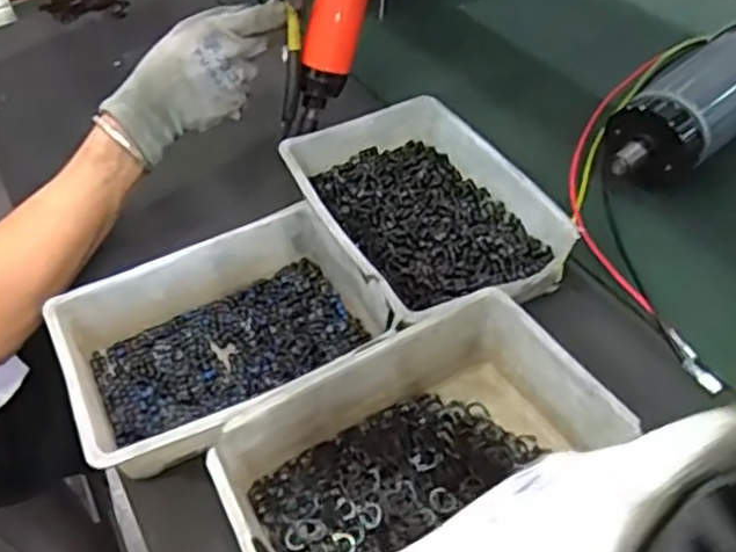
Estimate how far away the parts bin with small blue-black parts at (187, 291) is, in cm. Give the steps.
Endpoints: (71, 412), (382, 292)
True span ~ 22.2 cm
Apparent span = sqrt((382 - 71)**2 + (412 - 292)**2) = 333 px
Focal length ~ 780 px
Depth = focal length * true span / apparent span = 780 * 22.2 / 333 = 52.0 cm
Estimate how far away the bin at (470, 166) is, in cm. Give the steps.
Endpoints: (280, 145), (560, 281)
True span ~ 23.0 cm
Apparent span = sqrt((560 - 280)**2 + (281 - 145)**2) = 311 px
Depth = focal length * true span / apparent span = 780 * 23.0 / 311 = 57.7 cm
